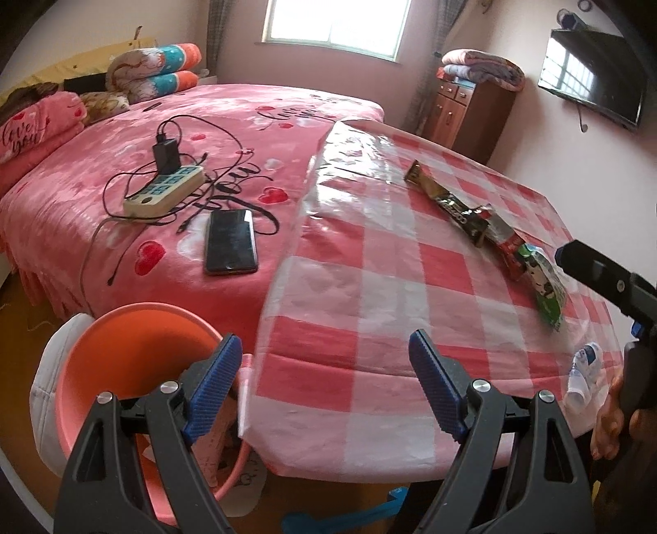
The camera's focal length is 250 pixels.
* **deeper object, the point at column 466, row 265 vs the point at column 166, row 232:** The point at column 166, row 232
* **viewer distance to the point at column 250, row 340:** 25.4 cm
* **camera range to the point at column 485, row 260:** 24.3 cm
